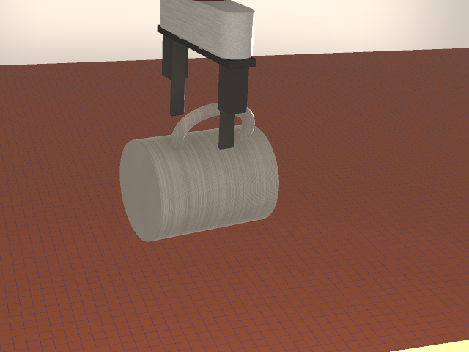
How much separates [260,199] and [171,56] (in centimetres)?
13.6

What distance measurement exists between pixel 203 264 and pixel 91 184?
76.6 cm

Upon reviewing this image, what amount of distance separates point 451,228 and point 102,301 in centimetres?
130.3

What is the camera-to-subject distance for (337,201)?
10.832 feet

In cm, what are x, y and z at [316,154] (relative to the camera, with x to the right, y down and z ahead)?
(35.5, -9.3, 376.8)

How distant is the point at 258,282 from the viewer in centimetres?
268.6

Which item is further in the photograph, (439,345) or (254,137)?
(439,345)

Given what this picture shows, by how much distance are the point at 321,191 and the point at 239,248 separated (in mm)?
604

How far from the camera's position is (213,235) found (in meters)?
2.985

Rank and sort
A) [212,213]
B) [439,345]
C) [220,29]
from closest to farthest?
1. [220,29]
2. [212,213]
3. [439,345]

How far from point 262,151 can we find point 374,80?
14.211ft

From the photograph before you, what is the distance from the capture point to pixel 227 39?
0.614 meters

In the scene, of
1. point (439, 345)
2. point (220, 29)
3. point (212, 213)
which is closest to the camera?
point (220, 29)

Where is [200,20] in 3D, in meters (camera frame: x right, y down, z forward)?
(-0.025, -0.113, 0.639)

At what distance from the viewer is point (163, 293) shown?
2.599m

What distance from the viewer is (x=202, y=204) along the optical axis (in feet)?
2.205

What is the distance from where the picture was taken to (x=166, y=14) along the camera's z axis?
0.687 metres

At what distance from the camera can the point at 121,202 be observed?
3209mm

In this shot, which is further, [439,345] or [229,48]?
[439,345]

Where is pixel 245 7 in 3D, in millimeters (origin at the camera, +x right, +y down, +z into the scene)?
(8, -120, 625)

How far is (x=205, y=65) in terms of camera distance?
16.641 ft

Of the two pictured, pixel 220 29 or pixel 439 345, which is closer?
pixel 220 29

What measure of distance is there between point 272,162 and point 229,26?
0.439 ft
